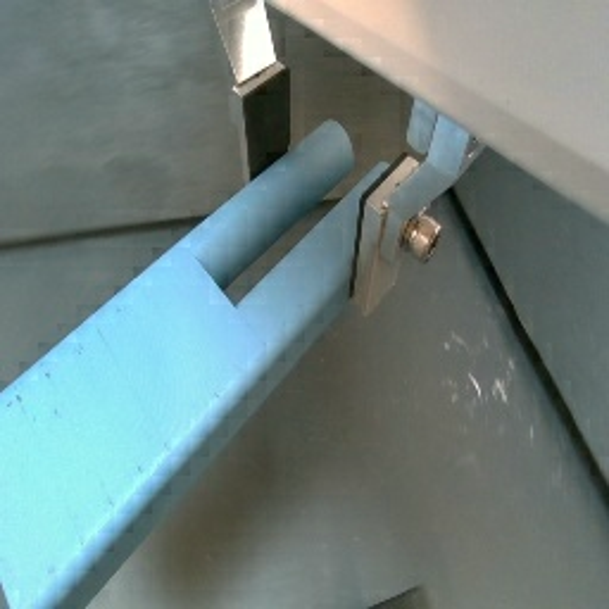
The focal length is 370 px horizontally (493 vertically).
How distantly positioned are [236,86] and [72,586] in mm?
124

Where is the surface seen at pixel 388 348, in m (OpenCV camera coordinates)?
(0.059, 0.021, 0.238)

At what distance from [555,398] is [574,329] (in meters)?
0.033

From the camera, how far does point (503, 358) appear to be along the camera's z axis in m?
0.237

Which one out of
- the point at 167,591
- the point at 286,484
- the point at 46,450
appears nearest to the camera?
the point at 46,450

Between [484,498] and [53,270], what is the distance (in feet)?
0.961

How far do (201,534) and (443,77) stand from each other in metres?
0.180

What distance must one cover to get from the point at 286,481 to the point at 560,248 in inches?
7.98

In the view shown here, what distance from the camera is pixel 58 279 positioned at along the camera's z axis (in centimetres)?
25.3

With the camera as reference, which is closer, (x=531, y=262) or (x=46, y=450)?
(x=46, y=450)

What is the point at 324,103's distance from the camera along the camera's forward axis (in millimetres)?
278

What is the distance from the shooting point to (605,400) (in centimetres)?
20.0

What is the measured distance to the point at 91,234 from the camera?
270 mm

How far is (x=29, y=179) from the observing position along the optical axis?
0.255m

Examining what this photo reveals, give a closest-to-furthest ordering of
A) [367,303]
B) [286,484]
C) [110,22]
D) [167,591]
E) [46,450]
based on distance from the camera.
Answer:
[46,450], [367,303], [167,591], [286,484], [110,22]

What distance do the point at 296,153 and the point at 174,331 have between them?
7.7 cm

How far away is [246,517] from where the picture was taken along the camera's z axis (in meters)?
0.187

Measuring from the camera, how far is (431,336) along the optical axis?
0.243 metres

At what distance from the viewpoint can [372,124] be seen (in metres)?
0.286

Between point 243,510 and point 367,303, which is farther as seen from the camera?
point 243,510

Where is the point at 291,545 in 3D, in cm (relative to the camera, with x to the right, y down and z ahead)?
(-0.3, 8.9, 18.2)

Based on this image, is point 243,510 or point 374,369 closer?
point 243,510

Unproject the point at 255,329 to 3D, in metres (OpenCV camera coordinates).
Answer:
(-0.013, 0.006, 0.117)
